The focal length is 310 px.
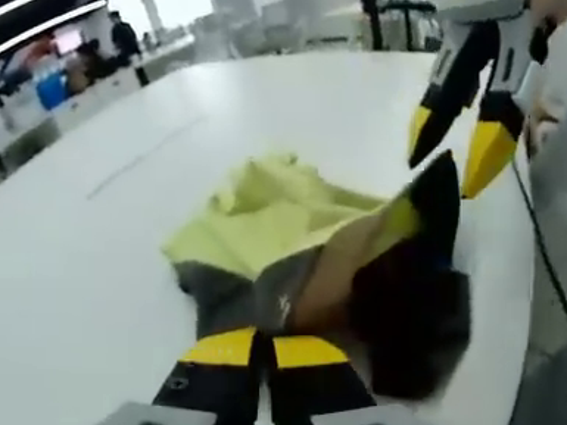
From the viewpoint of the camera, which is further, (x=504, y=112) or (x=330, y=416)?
(x=504, y=112)

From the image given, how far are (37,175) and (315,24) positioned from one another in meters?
5.024

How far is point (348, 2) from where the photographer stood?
3957 millimetres

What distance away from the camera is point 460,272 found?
0.685 feet

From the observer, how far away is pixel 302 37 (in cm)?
326.9

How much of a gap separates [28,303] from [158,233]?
0.635ft

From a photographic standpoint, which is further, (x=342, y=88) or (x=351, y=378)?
(x=342, y=88)

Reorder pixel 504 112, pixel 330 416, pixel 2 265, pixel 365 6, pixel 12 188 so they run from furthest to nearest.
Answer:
pixel 365 6 > pixel 12 188 > pixel 2 265 > pixel 504 112 > pixel 330 416

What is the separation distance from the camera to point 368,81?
22.06 inches

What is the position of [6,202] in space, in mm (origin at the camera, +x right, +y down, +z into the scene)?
(-679, -16, 546)

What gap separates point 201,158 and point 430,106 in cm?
33.3

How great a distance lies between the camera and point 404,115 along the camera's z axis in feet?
1.374

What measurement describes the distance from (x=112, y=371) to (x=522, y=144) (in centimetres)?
49.9

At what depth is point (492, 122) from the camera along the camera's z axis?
155mm

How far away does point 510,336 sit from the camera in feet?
0.519

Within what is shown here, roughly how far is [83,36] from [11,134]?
3.446 metres

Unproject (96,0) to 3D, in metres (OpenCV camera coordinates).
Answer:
(-4.572, -5.273, 5.403)

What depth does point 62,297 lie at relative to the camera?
0.270 m

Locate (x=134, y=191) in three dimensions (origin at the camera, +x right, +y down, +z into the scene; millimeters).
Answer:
(-213, -28, 414)

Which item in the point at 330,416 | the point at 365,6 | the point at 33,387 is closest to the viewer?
the point at 330,416

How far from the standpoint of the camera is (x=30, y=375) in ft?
0.629

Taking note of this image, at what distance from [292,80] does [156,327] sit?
1.962 feet

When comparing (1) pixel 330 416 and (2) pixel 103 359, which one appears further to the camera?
(2) pixel 103 359
